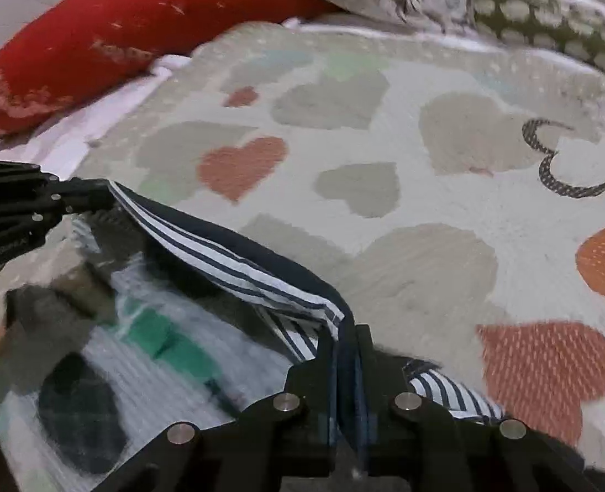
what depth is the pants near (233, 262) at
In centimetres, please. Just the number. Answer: 15.7
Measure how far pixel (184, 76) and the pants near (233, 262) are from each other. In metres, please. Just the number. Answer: 0.448
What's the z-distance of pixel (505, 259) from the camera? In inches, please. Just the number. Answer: 7.7
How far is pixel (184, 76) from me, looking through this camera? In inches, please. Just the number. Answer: 18.5
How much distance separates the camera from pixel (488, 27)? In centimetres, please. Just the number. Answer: 37.9
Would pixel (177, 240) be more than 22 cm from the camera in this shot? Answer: no
